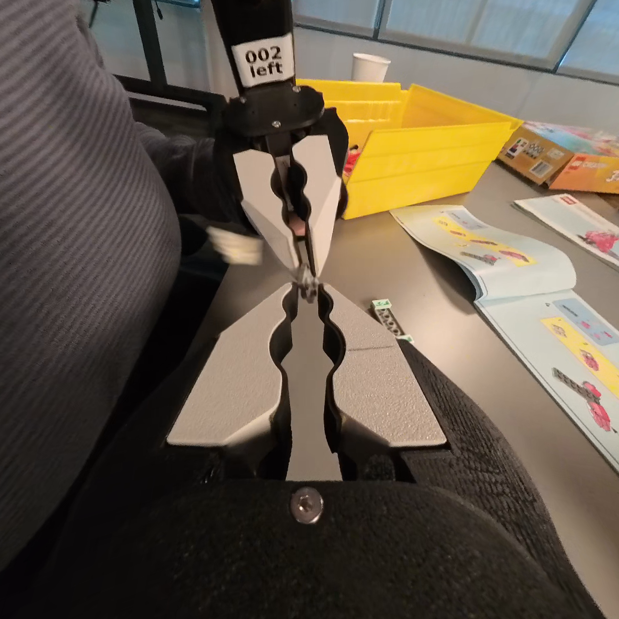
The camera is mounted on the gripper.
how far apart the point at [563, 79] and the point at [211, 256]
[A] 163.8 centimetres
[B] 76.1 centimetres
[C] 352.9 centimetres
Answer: [C]
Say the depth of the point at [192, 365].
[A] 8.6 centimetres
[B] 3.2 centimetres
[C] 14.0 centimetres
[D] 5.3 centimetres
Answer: [A]
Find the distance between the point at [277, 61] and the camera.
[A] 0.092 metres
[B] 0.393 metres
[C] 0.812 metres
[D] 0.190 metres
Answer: [D]
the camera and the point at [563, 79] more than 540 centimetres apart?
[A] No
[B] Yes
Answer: [A]
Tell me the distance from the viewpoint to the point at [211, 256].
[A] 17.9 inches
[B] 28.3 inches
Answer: [A]
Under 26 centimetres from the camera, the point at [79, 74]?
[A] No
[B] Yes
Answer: [B]
